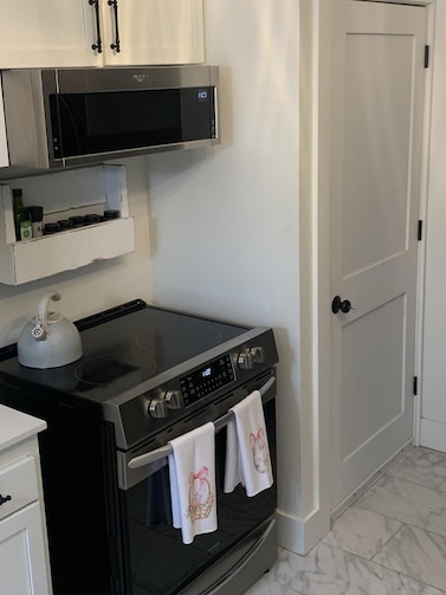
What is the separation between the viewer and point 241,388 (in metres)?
2.43

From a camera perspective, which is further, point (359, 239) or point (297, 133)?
point (359, 239)

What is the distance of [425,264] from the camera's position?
3.37 metres

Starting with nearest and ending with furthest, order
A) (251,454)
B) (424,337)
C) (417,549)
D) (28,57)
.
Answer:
(28,57)
(251,454)
(417,549)
(424,337)

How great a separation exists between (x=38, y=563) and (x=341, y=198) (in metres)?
1.53

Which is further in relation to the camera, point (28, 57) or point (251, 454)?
point (251, 454)

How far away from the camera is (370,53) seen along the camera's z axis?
274cm

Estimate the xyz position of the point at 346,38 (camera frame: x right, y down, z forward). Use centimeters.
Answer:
(41, -87, 258)

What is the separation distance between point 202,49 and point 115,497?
146cm

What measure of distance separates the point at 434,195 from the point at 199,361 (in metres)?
1.49

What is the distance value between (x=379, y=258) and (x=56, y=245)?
1.29m

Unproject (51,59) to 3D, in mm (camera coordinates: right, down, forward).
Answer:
(-468, -648, 2085)

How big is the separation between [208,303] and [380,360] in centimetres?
81

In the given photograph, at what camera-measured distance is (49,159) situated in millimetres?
2010

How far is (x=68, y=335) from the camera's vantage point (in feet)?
7.77

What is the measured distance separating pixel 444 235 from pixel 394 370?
0.61m

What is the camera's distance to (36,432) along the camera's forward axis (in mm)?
2003

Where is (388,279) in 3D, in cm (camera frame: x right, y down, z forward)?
(67, -7, 312)

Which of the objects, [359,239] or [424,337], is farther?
[424,337]

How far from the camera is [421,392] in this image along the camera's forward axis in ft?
11.6

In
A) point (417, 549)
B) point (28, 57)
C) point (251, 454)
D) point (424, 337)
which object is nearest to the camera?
point (28, 57)

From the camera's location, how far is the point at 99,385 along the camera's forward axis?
86.3 inches

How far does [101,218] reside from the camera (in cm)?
269
